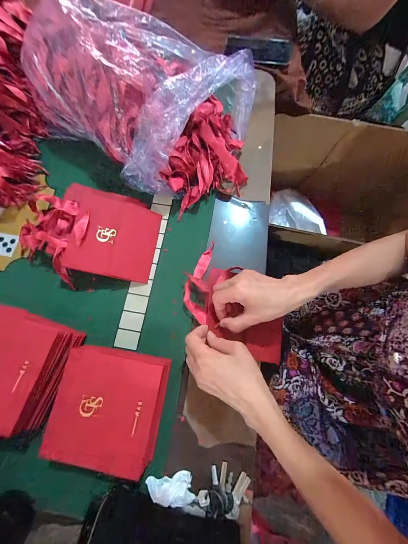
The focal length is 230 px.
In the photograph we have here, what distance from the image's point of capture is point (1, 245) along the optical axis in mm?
432

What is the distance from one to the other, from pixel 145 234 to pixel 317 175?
0.675 meters

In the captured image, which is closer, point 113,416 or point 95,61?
point 113,416

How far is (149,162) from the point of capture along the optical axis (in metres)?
0.390

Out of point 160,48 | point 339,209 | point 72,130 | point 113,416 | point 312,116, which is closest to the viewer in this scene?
point 113,416

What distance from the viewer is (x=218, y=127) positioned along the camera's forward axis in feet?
1.427

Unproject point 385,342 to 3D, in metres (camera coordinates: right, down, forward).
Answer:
(0.255, 0.099, 0.319)

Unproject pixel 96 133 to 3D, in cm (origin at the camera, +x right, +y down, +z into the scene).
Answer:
(-19.0, -24.6, 40.4)

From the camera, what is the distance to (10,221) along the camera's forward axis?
450 millimetres

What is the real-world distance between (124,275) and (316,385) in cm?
38.7

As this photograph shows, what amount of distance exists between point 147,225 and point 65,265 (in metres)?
0.153

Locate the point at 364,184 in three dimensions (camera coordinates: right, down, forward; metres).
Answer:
(0.558, -0.302, 0.787)

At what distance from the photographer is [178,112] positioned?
0.357 meters

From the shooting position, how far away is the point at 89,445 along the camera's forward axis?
0.978 feet

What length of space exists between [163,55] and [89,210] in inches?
11.36

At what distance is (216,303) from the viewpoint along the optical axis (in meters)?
0.340

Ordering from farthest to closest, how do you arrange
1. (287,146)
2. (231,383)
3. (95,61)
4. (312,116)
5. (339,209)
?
1. (339,209)
2. (287,146)
3. (312,116)
4. (95,61)
5. (231,383)

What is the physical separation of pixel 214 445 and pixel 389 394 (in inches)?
9.96

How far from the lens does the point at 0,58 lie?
1.437ft

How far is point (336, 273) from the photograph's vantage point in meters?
0.339

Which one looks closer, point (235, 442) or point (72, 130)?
point (235, 442)

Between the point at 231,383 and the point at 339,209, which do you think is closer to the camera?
the point at 231,383

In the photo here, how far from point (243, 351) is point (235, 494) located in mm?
217
